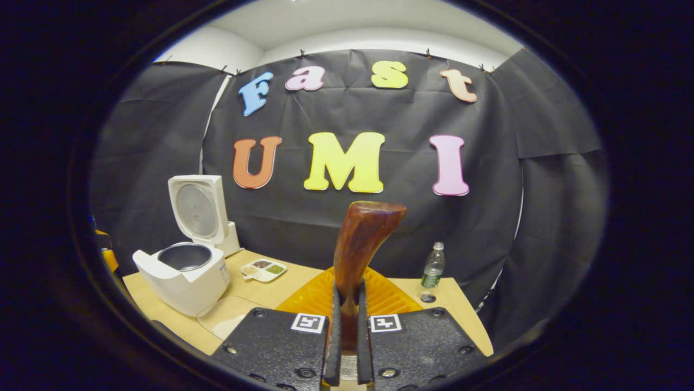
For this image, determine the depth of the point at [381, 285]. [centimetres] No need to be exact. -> 10 cm
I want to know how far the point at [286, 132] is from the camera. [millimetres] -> 749 mm
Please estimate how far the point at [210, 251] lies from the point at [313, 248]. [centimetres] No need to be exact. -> 46 cm
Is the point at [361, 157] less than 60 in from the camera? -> yes
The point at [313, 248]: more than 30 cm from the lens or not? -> yes
